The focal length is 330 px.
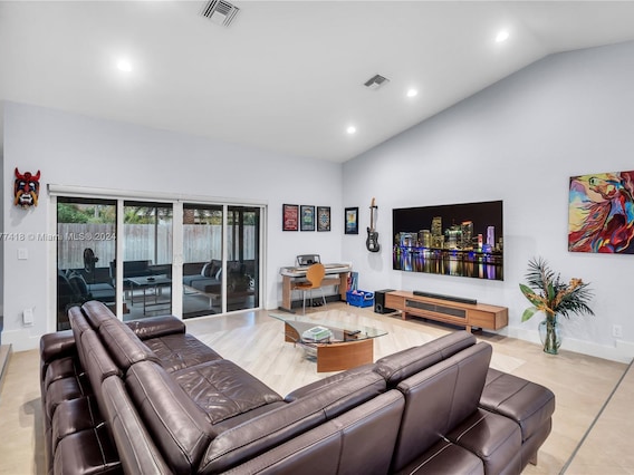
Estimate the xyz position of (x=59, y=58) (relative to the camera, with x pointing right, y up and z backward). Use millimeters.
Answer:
(-2461, 1719, -3316)

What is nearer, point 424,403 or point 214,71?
point 424,403

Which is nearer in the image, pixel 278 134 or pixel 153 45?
pixel 153 45

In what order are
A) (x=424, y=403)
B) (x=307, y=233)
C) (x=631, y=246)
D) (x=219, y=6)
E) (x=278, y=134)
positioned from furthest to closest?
(x=307, y=233), (x=278, y=134), (x=631, y=246), (x=219, y=6), (x=424, y=403)

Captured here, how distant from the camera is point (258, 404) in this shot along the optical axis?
1938mm

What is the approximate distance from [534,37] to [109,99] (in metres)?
4.99

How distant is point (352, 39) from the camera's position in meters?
3.43

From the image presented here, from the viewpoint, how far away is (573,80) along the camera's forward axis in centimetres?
387

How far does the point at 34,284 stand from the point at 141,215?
1.44 m

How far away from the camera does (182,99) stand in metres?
4.22

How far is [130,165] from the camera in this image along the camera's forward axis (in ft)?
15.4

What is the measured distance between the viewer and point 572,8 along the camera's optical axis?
10.4ft

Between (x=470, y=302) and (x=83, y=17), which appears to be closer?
(x=83, y=17)

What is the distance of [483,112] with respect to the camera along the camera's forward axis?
471 cm

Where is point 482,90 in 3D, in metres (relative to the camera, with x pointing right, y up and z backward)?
(2.38, 2.11, -4.71)

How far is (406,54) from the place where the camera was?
375 cm

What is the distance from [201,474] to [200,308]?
4.93 meters

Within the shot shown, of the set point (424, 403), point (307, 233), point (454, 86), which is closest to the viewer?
point (424, 403)

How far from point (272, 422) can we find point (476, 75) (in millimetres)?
4798

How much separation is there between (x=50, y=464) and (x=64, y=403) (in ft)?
0.94

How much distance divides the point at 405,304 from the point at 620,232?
2833mm

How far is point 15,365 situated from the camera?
361 centimetres

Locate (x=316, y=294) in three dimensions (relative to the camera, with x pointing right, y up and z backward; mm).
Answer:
(0, -1140, -6635)
